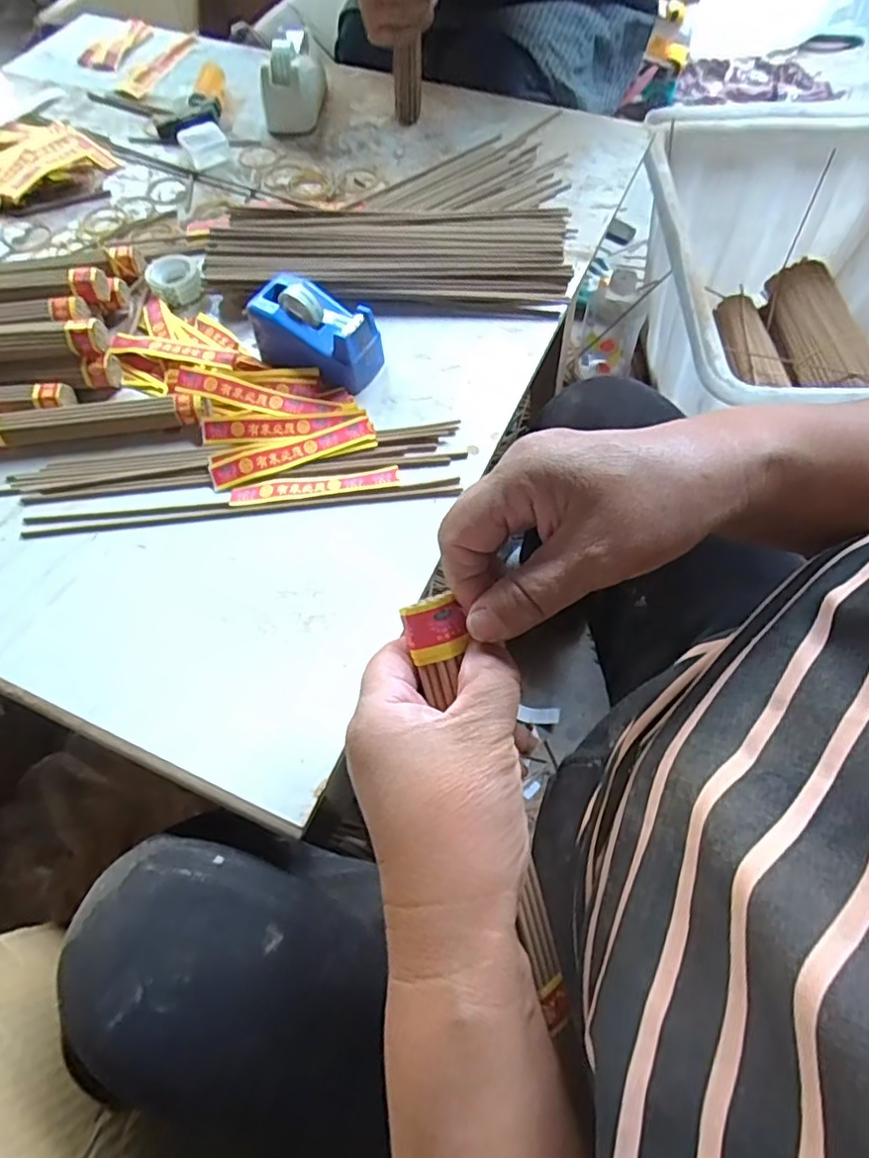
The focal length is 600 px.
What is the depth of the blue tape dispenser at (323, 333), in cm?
48.7
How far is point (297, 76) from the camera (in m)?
0.645
